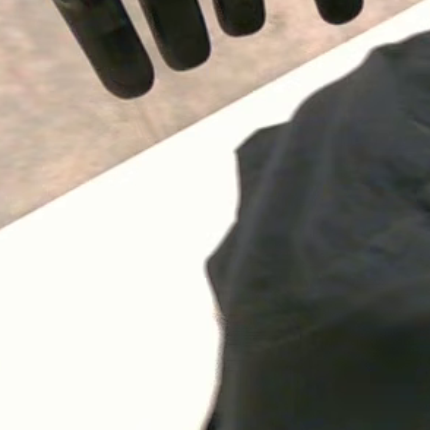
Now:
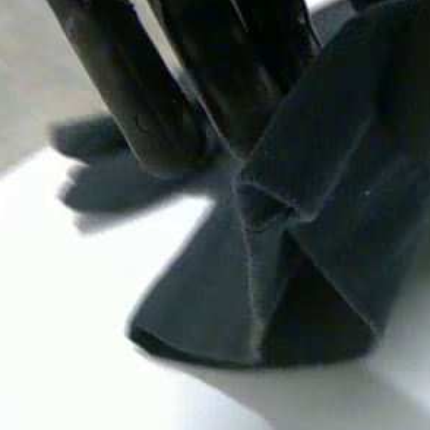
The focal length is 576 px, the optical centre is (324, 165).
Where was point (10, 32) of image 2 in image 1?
[47, 79]
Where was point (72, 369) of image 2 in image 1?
out of view
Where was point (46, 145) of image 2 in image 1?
[72, 187]
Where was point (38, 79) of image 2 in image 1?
[68, 125]
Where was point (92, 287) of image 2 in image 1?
[102, 348]
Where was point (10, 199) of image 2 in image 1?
[29, 243]
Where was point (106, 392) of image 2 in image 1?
out of view
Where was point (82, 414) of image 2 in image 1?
out of view
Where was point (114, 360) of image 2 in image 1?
out of view
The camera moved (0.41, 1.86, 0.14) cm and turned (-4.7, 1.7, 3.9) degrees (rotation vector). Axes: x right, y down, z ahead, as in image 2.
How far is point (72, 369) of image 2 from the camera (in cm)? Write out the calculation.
Match in image 1: out of view, so can't triangulate
Depth ≈ 30.7 cm
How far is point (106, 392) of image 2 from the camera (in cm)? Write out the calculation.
Match in image 1: out of view, so can't triangulate
Depth ≈ 28.5 cm
